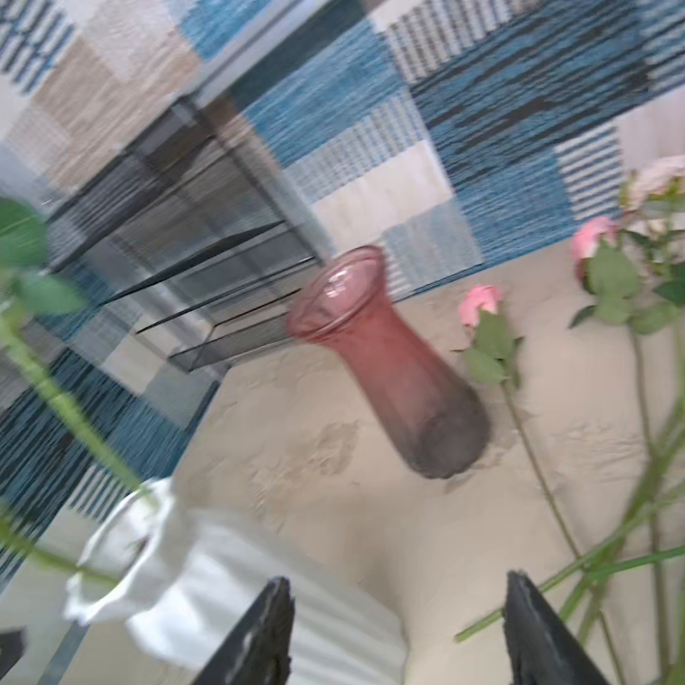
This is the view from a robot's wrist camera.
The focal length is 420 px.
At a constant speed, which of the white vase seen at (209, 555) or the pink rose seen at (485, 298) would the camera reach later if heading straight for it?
the pink rose
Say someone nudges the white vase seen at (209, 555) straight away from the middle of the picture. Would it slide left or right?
left
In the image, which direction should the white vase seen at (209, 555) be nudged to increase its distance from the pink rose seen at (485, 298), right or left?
left
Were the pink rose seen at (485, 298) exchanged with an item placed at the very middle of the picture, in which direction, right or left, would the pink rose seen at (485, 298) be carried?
left
